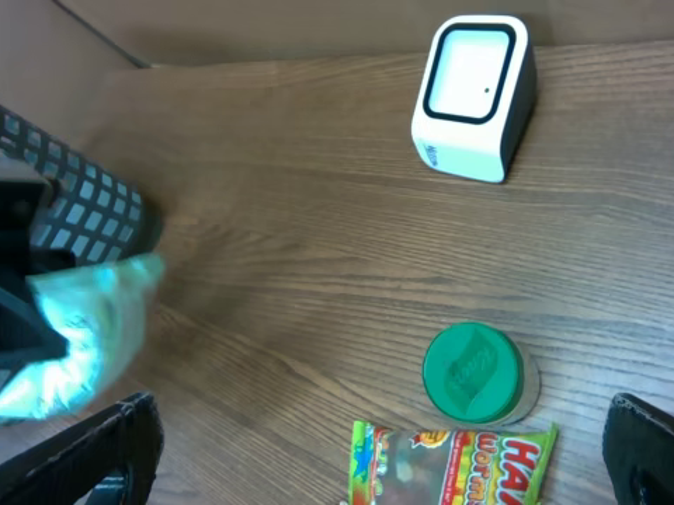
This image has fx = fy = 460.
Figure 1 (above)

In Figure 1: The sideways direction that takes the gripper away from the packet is left.
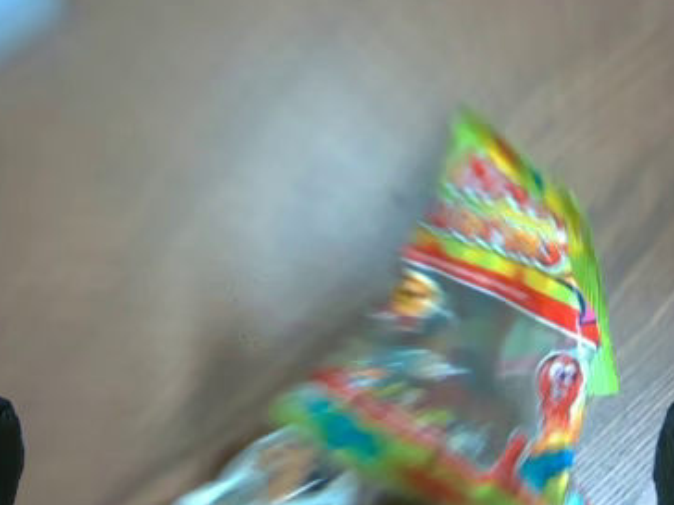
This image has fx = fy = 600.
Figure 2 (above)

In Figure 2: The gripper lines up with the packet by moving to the right.
